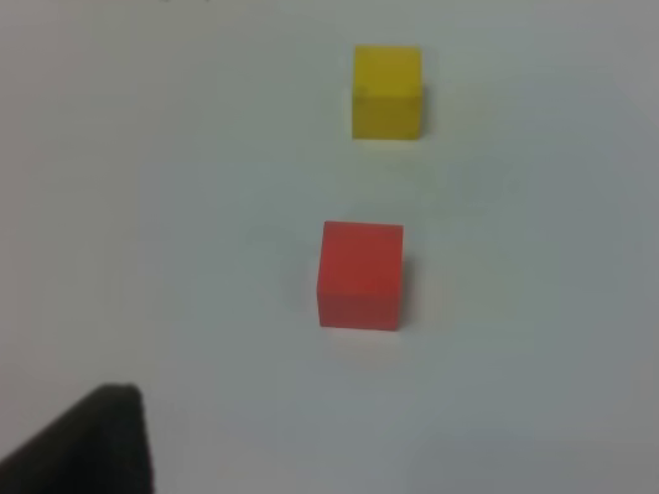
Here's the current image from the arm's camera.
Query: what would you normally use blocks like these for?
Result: stacking and building
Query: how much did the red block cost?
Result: i can't tell its price from the photo.
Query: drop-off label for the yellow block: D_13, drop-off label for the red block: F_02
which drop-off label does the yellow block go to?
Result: the yellow block goes to D_13.
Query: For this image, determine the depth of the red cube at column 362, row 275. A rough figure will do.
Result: 362 mm
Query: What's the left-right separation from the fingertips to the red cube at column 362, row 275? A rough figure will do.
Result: 3 mm to the left
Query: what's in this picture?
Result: a red block and a yellow block sit on a plain pale surface, with a blurry dark shape in the bottom left corner.
